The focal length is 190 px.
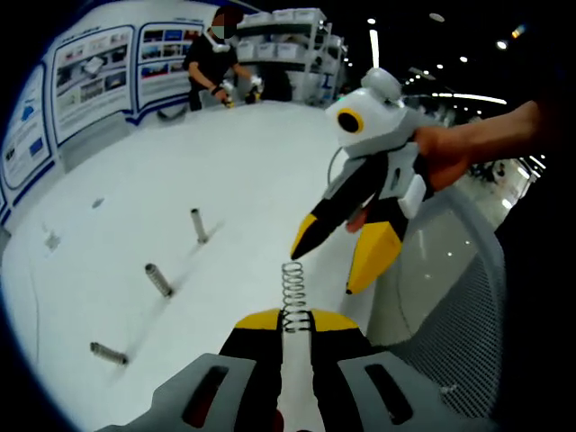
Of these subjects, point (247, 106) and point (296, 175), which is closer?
point (296, 175)

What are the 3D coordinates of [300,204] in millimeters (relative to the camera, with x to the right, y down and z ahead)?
(17, -30, 359)

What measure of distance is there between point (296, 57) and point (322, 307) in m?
2.612

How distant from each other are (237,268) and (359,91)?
0.810ft

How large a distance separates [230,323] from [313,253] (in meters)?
0.152

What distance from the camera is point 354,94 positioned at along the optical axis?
0.137 m

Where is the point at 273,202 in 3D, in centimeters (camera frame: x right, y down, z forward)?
(-3.4, -3.3, 35.3)

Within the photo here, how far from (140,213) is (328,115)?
1.178ft

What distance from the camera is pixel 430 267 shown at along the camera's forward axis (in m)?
0.213

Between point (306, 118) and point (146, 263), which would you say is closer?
point (146, 263)

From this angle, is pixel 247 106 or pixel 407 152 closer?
pixel 407 152

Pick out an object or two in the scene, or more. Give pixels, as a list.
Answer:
- loose spring (293, 288)

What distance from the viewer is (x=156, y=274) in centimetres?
16.3

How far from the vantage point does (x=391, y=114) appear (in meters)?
0.128

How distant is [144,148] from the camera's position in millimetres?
518

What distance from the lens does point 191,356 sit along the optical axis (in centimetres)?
14.5

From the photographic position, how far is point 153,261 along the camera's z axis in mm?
222

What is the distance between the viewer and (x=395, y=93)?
0.124m
